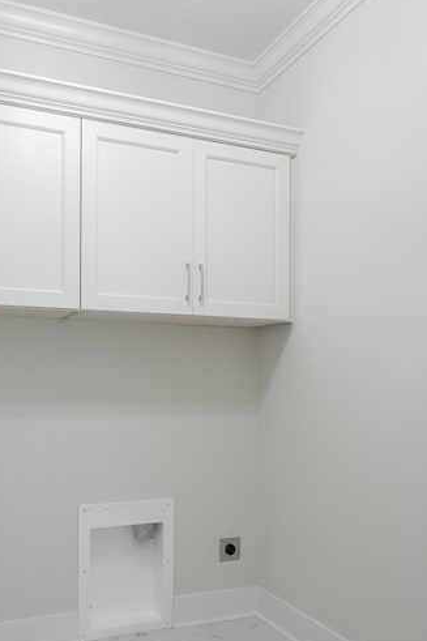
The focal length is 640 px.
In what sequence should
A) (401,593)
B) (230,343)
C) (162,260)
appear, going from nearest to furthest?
(401,593) < (162,260) < (230,343)

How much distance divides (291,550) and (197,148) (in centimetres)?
179

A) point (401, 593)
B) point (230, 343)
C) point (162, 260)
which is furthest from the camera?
point (230, 343)

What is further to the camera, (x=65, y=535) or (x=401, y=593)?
(x=65, y=535)

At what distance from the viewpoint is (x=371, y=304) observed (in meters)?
2.37

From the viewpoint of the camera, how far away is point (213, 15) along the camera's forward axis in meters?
2.79

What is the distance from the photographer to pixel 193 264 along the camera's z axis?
2.65m

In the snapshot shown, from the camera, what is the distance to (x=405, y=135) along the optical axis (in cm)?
226

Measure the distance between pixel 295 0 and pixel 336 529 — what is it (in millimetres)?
2129

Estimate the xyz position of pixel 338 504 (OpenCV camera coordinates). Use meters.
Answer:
(0.50, 0.73, 2.49)

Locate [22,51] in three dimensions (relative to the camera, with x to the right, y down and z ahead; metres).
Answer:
(-0.81, -1.12, 2.77)

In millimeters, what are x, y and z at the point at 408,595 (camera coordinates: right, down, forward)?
(656, 934, 2098)

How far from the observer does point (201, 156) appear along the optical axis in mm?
2711

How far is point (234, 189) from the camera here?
2769 millimetres

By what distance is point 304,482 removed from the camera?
8.91 feet

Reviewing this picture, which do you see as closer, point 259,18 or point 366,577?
point 366,577

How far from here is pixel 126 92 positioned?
9.80 ft

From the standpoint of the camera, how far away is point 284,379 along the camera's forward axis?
2.92m

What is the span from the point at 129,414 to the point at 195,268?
722mm

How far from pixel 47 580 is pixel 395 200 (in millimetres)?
2039

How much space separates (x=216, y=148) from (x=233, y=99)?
613mm

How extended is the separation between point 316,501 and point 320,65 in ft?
5.95
